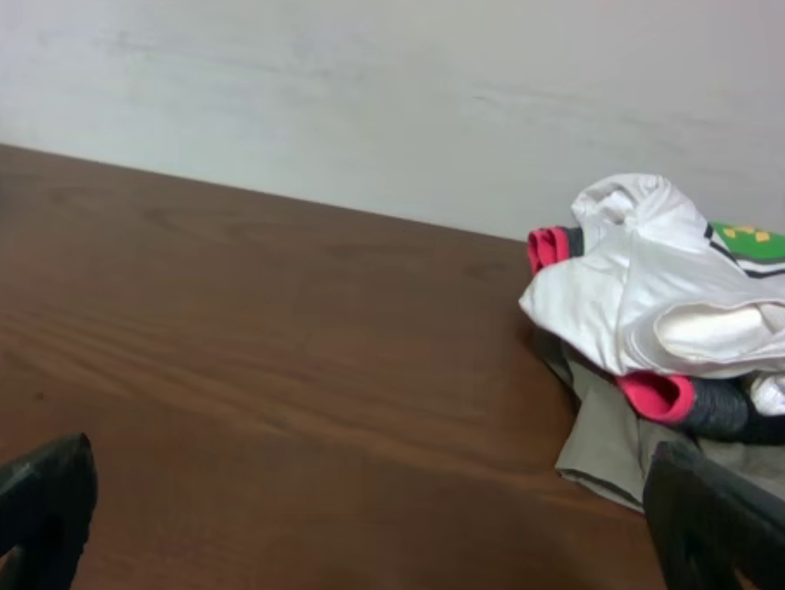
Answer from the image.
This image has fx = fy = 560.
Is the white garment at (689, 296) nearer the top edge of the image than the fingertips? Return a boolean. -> true
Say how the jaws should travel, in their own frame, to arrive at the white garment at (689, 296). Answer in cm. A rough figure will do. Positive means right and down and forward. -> (+19, +8, +23)
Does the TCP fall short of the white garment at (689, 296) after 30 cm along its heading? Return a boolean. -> false
